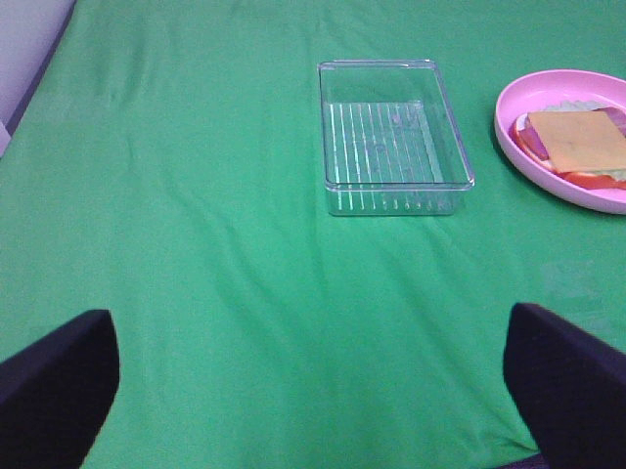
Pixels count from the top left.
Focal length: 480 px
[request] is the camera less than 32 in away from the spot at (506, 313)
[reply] Yes.
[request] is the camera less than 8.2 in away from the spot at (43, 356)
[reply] Yes.
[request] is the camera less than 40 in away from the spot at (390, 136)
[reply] Yes.
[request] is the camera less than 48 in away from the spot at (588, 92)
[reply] Yes.
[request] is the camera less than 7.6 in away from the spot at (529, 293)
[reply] No.
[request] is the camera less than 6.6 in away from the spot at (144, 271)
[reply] No.
